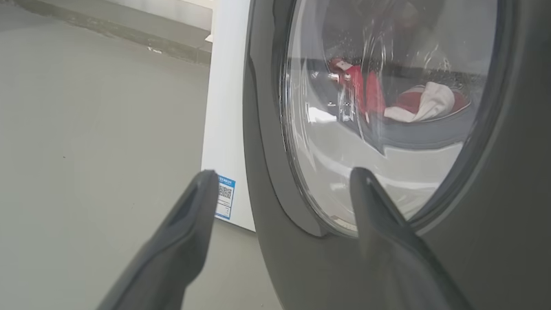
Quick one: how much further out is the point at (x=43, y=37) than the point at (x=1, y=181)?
Approximately 49.8 centimetres

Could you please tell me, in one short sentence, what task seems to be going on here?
The gripper seems to be doing laundry at a washing machine.

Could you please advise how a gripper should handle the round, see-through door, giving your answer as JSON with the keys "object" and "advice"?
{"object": "round see-through door", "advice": "Hold it by its rim, move it gently along its hinge, and avoid knocking or scratching the clear part."}

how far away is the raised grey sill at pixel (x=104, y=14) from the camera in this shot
Approximately 126.0 centimetres

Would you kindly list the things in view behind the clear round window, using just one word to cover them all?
Laundry

